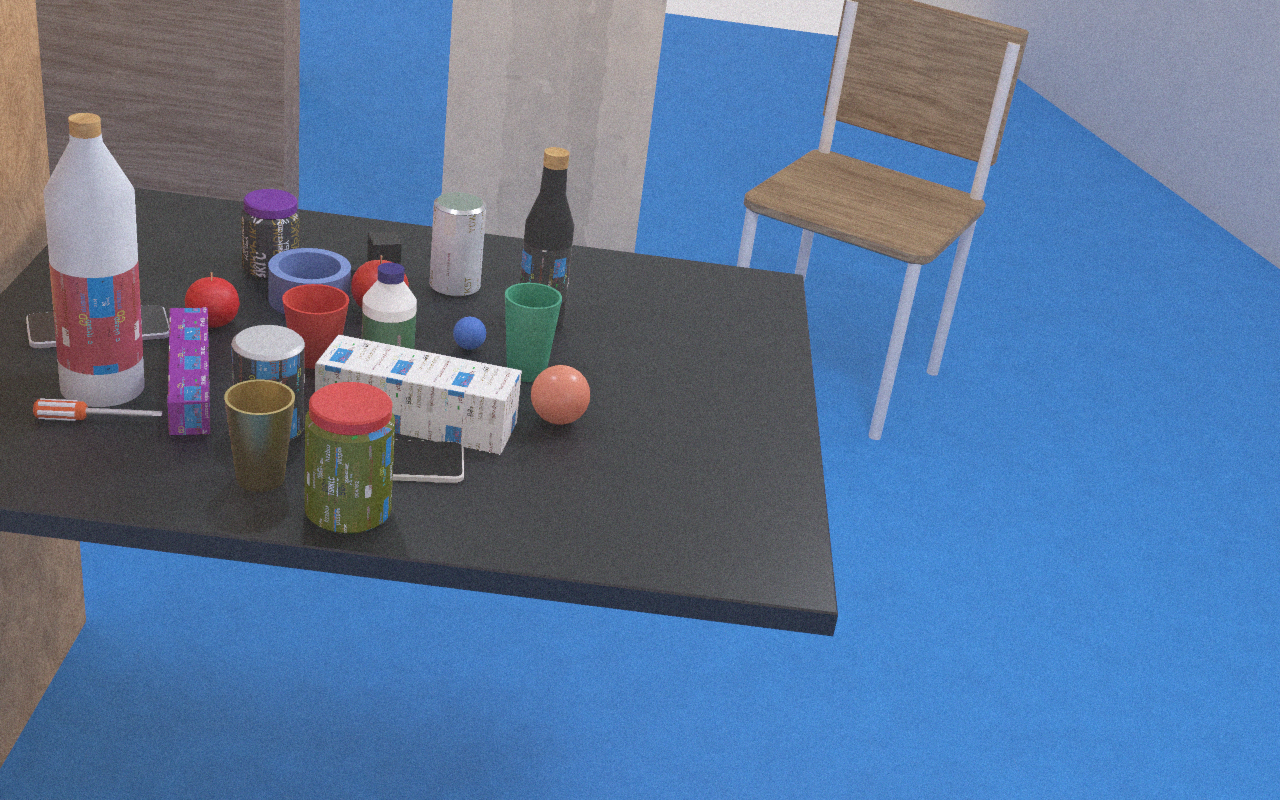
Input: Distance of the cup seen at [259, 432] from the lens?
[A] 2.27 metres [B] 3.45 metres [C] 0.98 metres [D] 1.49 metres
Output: D
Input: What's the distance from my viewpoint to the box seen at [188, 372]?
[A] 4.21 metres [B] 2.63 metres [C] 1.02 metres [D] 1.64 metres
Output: D
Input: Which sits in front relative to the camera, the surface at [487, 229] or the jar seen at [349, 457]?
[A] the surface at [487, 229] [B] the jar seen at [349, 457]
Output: B
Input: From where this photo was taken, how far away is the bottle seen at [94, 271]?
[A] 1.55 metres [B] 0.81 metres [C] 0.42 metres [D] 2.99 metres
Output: A
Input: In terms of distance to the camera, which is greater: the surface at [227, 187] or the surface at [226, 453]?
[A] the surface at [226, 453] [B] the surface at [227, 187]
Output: B
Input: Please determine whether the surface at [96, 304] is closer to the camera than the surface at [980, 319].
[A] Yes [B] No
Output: A
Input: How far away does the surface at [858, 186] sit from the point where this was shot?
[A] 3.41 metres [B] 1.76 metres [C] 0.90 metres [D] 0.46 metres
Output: A
